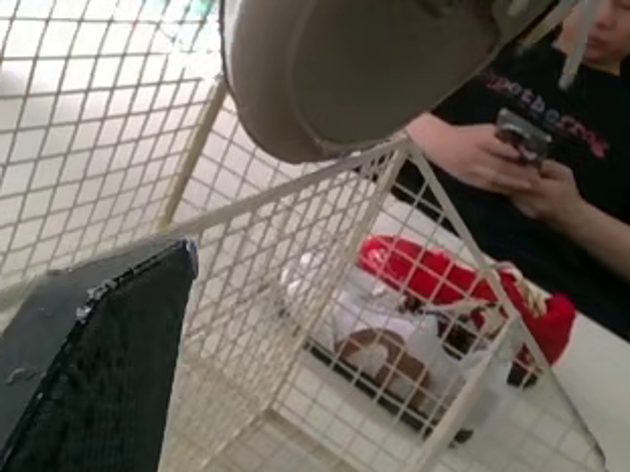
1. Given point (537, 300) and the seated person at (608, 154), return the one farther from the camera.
the seated person at (608, 154)
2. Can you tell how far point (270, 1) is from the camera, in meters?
Roughly 0.198 meters from the viewpoint.
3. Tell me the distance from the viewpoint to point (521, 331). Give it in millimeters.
It's roughly 318 millimeters from the lens.
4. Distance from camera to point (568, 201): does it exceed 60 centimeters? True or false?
True.
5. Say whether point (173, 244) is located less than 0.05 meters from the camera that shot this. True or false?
False.
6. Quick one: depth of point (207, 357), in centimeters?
Close to 38.2 centimeters.
